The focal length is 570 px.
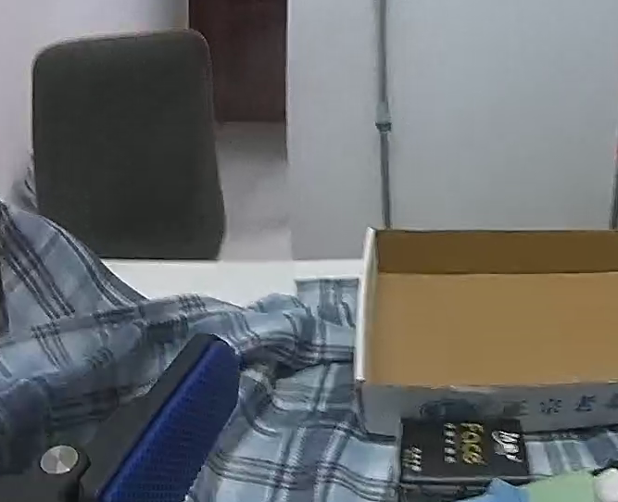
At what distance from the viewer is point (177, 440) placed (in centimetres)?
9.5

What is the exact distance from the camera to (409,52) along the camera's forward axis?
1.341 meters

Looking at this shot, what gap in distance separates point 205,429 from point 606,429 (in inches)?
10.49

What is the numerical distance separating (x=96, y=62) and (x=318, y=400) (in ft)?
2.665

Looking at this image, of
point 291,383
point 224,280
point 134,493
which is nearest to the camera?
point 134,493

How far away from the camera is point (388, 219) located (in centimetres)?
152.5

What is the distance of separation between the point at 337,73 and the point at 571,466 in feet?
4.133

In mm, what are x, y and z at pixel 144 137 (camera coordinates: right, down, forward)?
(-317, -198, 1027)

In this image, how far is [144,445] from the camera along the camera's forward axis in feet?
0.280

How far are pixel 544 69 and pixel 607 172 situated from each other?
0.348 metres

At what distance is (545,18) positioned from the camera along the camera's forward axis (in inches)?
49.16

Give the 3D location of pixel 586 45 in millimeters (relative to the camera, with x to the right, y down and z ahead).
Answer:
(694, -523, 1257)

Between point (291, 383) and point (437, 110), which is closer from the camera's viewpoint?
point (291, 383)

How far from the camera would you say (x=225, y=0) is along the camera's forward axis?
379.6 centimetres

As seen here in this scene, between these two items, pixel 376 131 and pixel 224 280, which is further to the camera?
pixel 376 131

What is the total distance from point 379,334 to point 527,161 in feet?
3.881

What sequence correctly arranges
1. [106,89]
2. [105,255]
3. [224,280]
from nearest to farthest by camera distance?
[224,280], [106,89], [105,255]

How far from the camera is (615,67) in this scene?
1.265 m

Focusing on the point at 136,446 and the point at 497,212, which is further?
the point at 497,212

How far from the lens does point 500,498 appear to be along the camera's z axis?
0.196m

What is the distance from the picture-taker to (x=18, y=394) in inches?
8.84

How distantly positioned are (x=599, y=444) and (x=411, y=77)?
1225mm

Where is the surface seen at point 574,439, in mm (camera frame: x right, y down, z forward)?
(140, 110, 281)
